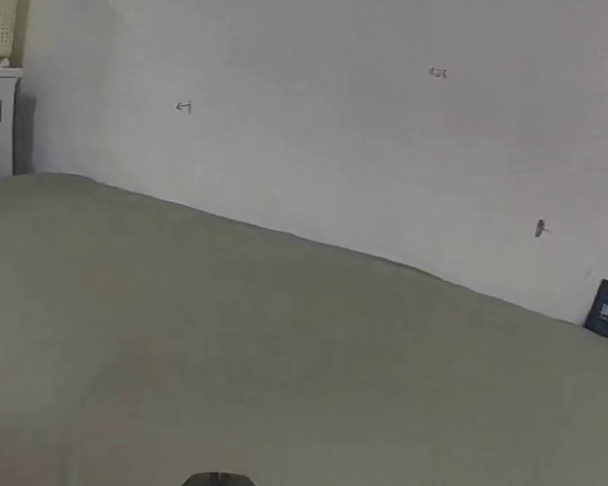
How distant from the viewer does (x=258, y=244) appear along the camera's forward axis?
3.015ft

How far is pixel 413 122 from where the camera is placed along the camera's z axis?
980mm

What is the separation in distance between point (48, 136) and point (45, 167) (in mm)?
115

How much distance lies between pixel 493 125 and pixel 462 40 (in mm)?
211

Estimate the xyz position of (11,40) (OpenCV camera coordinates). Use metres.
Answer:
(-0.967, -0.750, 1.107)

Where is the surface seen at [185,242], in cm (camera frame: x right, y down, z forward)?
(-23.8, -0.3, 82.0)

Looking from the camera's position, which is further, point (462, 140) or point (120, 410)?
point (462, 140)

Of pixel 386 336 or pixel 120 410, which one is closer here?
pixel 120 410

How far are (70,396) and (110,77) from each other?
112.0 cm

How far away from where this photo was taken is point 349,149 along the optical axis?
1.03m

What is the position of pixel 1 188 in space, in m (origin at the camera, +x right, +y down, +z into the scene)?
(-0.806, -0.174, 0.926)

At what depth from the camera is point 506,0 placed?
33.30 inches

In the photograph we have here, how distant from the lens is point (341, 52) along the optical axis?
97.8 cm

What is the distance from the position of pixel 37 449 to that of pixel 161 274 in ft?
1.31

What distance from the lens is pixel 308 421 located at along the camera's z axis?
1.280ft

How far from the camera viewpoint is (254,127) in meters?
1.08

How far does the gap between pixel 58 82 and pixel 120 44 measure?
0.969ft

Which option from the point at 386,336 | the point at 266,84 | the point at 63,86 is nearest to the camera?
the point at 386,336

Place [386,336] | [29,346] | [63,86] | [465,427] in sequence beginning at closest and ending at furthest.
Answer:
[29,346]
[465,427]
[386,336]
[63,86]

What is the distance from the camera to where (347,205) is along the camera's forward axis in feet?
3.49

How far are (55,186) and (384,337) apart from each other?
38.46 inches

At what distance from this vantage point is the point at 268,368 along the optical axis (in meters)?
0.46

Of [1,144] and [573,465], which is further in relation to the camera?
[1,144]
